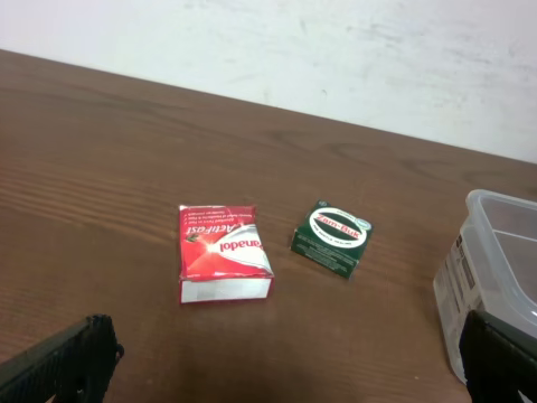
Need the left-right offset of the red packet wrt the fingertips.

left by 39 mm

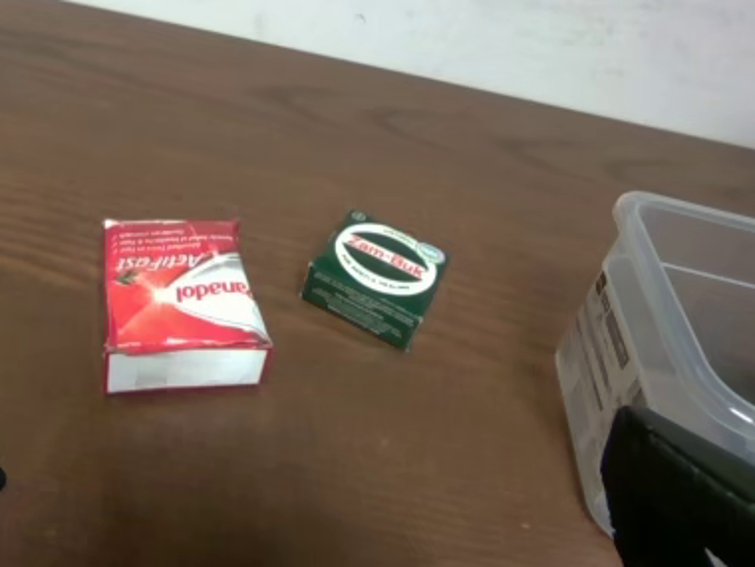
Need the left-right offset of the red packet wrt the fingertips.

left by 39 mm

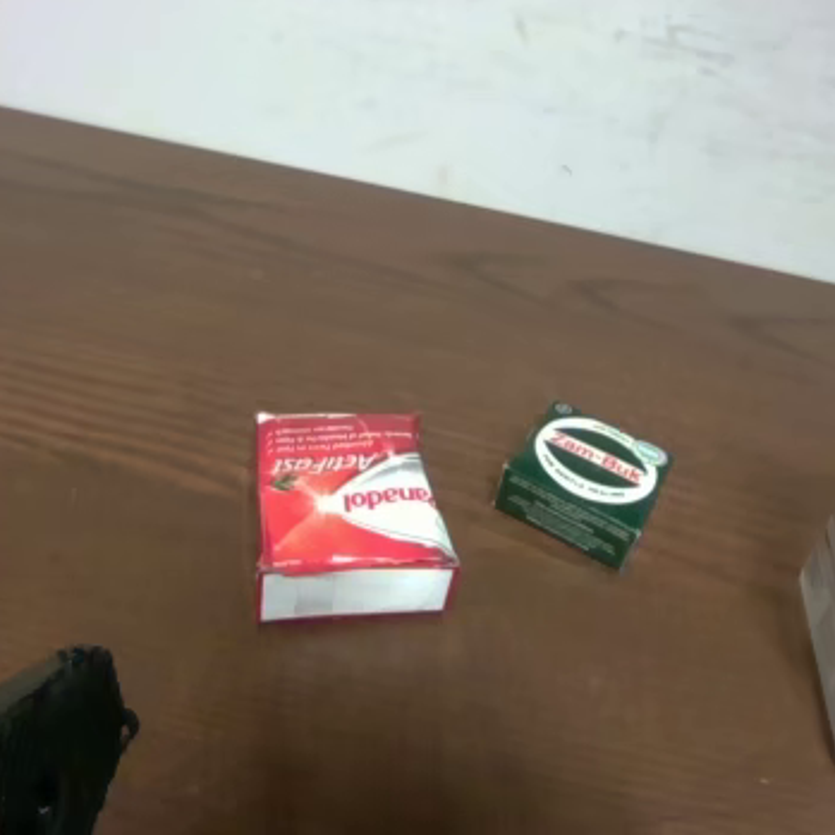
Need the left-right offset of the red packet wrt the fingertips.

left by 39 mm

